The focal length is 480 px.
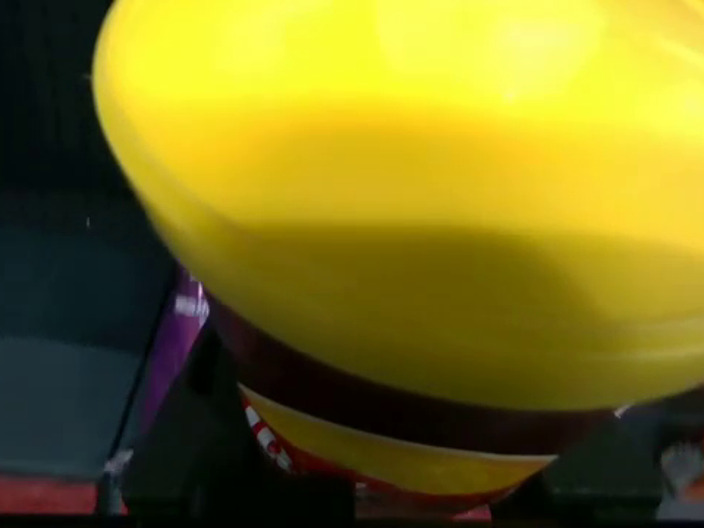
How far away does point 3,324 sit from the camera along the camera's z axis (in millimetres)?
434

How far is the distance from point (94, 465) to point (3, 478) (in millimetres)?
60

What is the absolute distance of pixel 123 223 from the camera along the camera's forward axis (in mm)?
551

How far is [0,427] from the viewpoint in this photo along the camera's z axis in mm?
364

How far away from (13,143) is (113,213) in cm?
12.0

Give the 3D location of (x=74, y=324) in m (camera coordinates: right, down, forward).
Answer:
(-0.271, 0.060, 0.458)

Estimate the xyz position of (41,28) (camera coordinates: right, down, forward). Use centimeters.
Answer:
(-28.3, -21.5, 42.5)

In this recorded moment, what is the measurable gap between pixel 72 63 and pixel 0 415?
320 millimetres

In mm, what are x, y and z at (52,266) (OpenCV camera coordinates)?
(-324, 3, 506)

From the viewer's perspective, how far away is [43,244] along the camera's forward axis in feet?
1.73

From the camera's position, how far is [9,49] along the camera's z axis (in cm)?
43.5

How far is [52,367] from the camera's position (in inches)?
16.39

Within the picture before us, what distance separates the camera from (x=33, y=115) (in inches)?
18.62

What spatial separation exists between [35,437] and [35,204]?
0.914 ft

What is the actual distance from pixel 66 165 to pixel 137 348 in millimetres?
218

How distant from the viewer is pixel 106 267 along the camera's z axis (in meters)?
0.53

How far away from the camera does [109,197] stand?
54.2 cm

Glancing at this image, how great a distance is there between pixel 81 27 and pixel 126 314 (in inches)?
10.83
